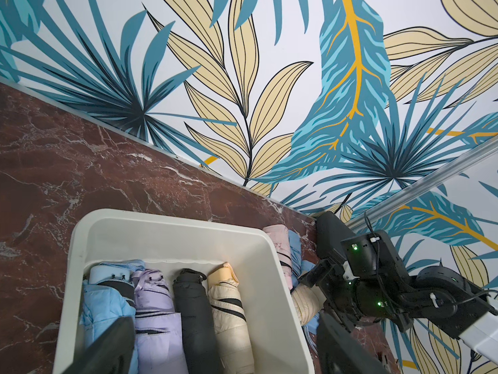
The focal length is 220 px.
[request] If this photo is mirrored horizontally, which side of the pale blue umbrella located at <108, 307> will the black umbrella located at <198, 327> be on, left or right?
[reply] Left.
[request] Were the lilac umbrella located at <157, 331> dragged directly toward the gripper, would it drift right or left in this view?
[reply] Right.
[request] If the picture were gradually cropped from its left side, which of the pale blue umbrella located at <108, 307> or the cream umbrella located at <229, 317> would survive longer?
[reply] The cream umbrella.
